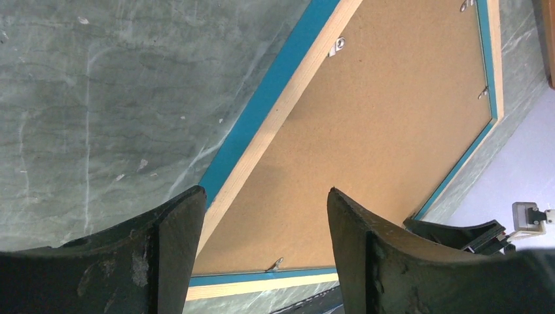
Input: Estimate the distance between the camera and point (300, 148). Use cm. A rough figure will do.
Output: The photo places point (300, 148) at a depth of 21 cm.
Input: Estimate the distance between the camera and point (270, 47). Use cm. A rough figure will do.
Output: The photo places point (270, 47) at a depth of 16 cm.
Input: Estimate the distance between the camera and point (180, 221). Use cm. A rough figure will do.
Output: The photo places point (180, 221) at a depth of 11 cm.
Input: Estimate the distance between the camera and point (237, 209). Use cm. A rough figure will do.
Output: The photo places point (237, 209) at a depth of 20 cm.
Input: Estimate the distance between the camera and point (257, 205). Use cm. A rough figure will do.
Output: The photo places point (257, 205) at a depth of 21 cm.
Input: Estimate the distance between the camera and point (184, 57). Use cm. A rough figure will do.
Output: The photo places point (184, 57) at a depth of 14 cm.
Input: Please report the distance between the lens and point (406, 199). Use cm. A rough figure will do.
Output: The photo places point (406, 199) at a depth of 41 cm.
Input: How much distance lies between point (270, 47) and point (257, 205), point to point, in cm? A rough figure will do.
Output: Going straight from point (270, 47) to point (257, 205) covers 11 cm.
